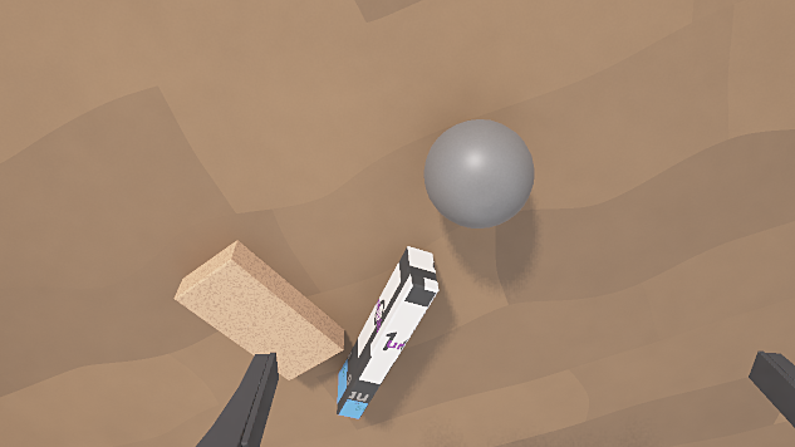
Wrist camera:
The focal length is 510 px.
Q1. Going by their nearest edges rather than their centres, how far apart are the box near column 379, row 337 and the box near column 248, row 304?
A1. Roughly 8 mm.

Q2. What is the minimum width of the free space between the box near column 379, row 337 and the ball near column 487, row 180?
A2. Roughly 33 mm.

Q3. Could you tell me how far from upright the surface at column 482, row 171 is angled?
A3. Roughly 56°.

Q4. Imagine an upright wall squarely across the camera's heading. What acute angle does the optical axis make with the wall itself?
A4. Roughly 35°.

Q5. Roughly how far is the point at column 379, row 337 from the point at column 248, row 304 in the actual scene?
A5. Roughly 60 mm.

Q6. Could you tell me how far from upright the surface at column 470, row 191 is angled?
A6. Roughly 67°.

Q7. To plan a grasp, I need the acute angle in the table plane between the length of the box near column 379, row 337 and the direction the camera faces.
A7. Roughly 27°.

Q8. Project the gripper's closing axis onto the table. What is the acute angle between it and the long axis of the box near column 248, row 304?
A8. Roughly 53°.

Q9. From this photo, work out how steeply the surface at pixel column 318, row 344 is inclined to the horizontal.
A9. Roughly 0°.

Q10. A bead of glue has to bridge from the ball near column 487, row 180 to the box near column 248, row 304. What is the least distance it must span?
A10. Roughly 84 mm.

